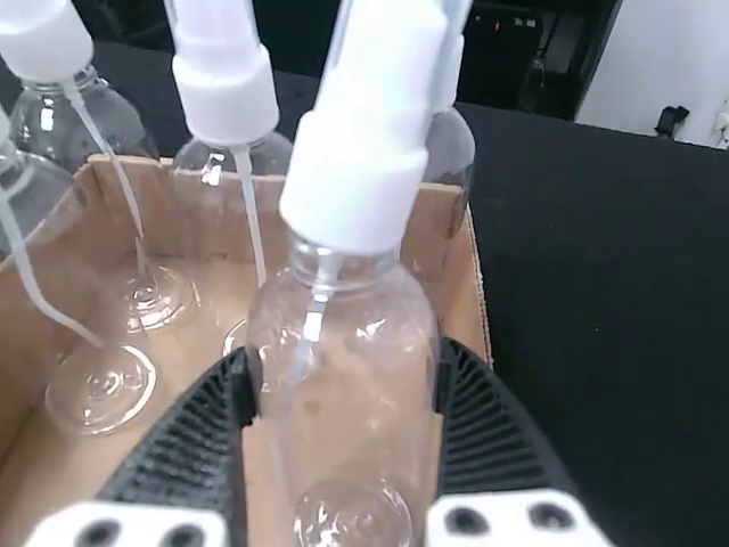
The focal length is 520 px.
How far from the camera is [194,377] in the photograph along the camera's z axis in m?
0.201

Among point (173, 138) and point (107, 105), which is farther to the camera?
point (173, 138)

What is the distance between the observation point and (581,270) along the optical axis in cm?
24.6

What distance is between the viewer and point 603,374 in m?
0.208

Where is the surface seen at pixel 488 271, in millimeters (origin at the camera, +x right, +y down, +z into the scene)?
(62, 2, 244)

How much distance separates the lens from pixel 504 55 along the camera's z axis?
4.922 ft

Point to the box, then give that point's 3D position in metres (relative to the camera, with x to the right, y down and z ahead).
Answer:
(460, 244), at (0.039, -0.009, 0.194)

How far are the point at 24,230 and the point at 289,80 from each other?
0.235 m

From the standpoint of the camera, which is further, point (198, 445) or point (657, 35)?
point (657, 35)

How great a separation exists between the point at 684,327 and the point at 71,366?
0.253m

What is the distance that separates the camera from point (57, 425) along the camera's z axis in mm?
187

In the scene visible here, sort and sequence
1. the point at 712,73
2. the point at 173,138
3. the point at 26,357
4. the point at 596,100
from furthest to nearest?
the point at 596,100 > the point at 712,73 > the point at 173,138 > the point at 26,357

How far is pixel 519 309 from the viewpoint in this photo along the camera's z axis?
0.229 m

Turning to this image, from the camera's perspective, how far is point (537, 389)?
203 millimetres

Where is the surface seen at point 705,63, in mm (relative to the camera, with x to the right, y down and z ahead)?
(867, -511, 1286)

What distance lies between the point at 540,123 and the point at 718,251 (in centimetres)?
12.5

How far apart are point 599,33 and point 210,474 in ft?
5.627

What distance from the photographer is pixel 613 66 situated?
1.512m
